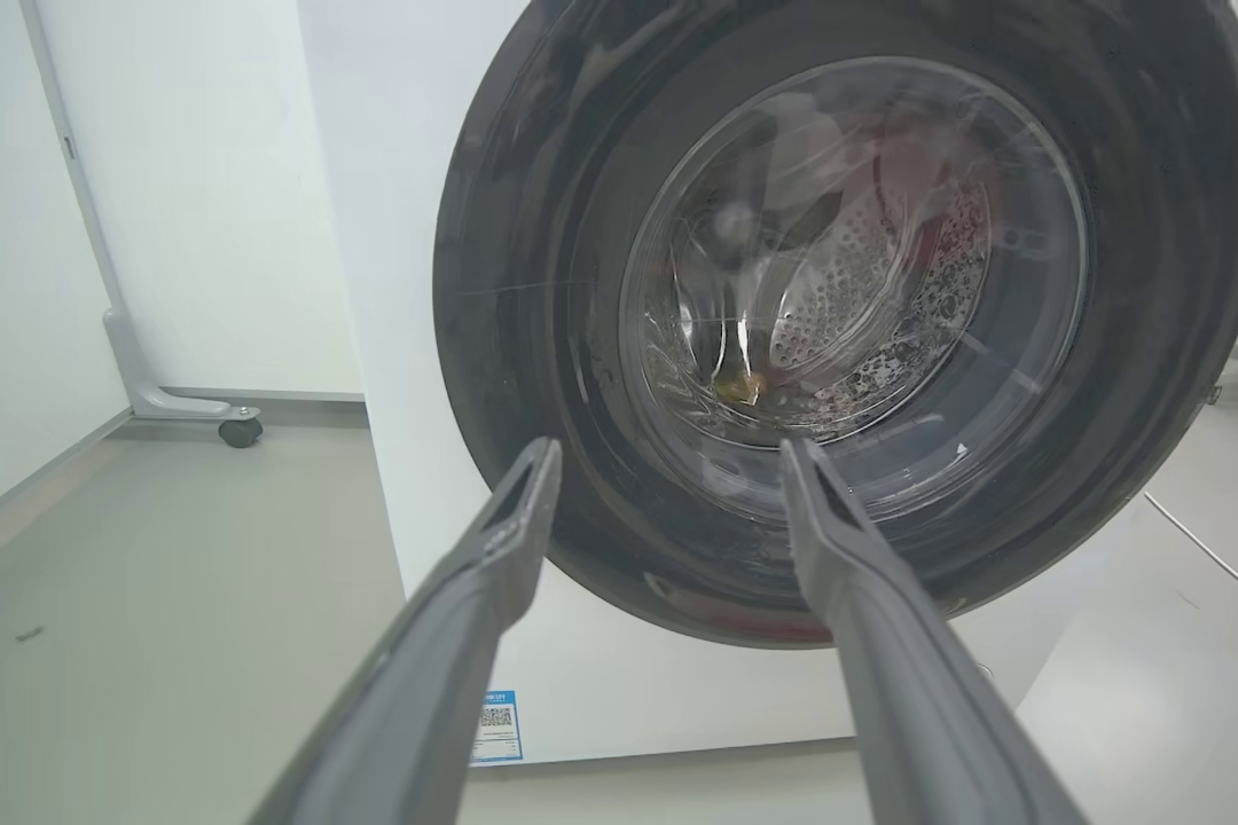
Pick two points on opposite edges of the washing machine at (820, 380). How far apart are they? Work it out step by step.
Physical size ≈ 56.5 cm
Opposite edges: (365, 380), (1214, 380)
Size in the image = 1214 - 365 = 849 px
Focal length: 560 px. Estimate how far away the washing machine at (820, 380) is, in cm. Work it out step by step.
Distance = focal length * physical size / size in the image = 560 * 56.5 / 849 = 37.3 cm
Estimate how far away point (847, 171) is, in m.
0.33
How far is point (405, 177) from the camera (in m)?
0.29
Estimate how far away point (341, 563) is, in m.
0.78
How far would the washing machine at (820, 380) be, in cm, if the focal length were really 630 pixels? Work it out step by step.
Distance = focal length * physical size / size in the image = 630 * 56.5 / 849 = 41.9 cm
